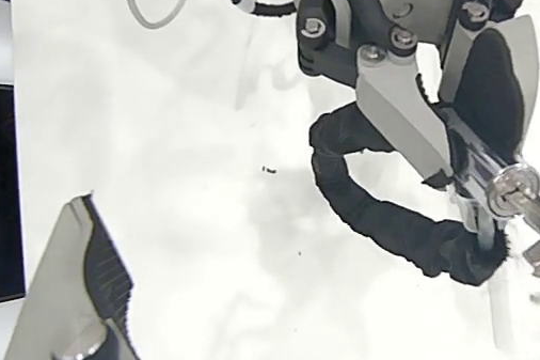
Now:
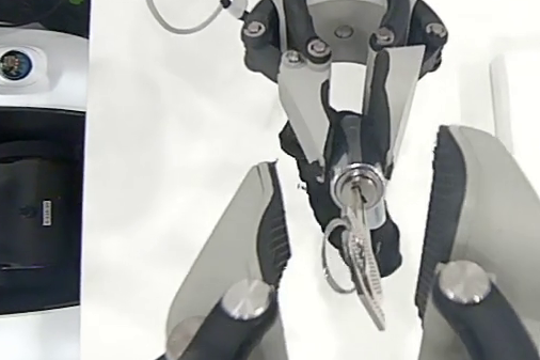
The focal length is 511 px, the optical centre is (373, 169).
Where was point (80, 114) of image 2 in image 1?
[6, 89]
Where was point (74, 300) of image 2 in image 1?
[17, 293]
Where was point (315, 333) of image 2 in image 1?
[292, 322]
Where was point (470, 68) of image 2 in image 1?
hidden
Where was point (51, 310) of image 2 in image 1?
out of view
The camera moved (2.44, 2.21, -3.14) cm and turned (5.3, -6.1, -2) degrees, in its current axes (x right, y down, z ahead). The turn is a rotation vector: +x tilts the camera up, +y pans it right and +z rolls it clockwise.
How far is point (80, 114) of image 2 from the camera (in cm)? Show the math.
In image 1: (6, 89)
Lens distortion: too large to triangulate
Estimated depth ≈ 74.0 cm
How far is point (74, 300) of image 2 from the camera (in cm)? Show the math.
In image 1: (17, 293)
Lens distortion: too large to triangulate
Estimated depth ≈ 74.7 cm
